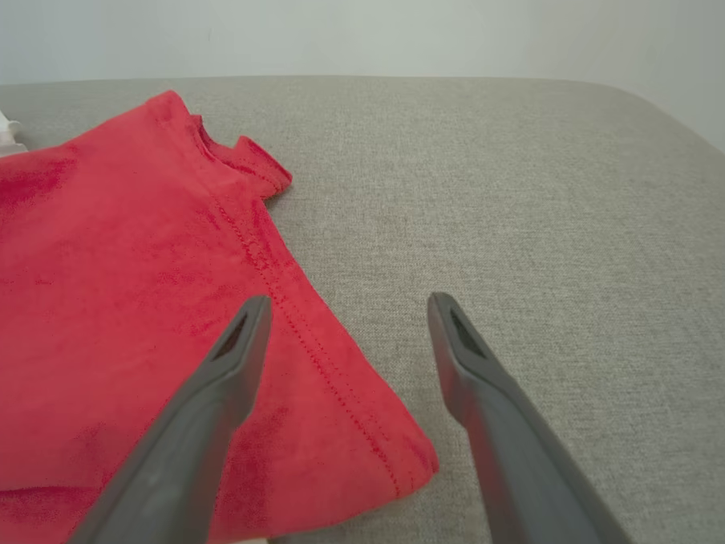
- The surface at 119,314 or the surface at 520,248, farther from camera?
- The surface at 520,248
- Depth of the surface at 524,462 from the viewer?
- 0.064 m
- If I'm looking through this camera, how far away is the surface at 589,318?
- 0.164 m
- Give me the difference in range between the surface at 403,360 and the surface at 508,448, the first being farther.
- 0.080 m
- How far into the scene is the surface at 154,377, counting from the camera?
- 0.133 m
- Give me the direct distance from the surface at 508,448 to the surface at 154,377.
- 0.118 m
